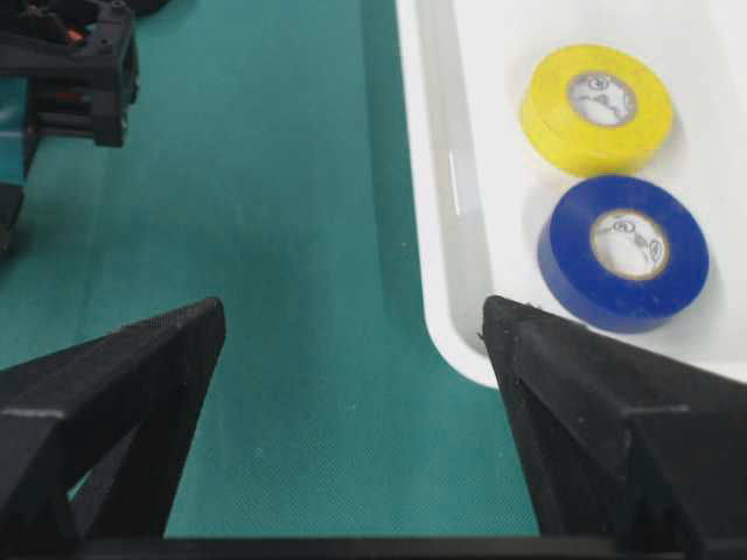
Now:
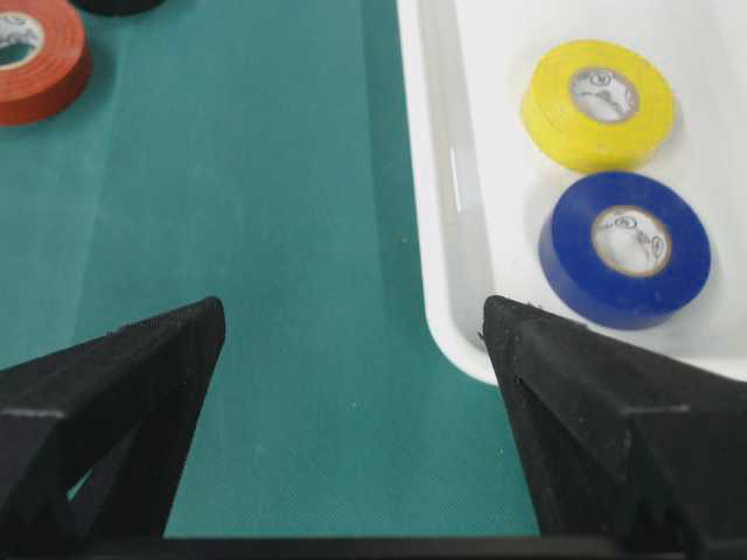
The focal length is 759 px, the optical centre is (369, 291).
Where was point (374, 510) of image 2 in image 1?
[373, 511]
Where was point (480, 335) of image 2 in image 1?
[479, 335]
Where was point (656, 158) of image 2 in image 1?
[654, 162]
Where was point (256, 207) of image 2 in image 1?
[256, 209]
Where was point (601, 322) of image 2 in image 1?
[600, 325]
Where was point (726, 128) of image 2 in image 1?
[724, 132]
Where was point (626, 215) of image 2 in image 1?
[624, 219]
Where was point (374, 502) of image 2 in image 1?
[373, 503]
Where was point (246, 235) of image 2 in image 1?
[247, 237]
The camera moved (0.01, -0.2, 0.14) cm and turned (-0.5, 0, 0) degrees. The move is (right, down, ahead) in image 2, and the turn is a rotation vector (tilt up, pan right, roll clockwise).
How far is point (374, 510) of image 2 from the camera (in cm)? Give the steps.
Same point in image 1: (373, 511)
Lens distortion: small
With the camera's turn undone = (373, 511) rotated by (0.5, 0, 0) degrees = (373, 504)
Parallax in y = 504 - 510 = -6 px, too small to triangulate
Depth ≈ 29.5 cm
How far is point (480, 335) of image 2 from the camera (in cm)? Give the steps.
Same point in image 1: (479, 335)
Lens distortion: small
With the camera's turn undone = (479, 335) rotated by (0.5, 0, 0) degrees = (479, 328)
Parallax in y = 328 - 335 = -7 px, too small to triangulate
Depth ≈ 33.1 cm
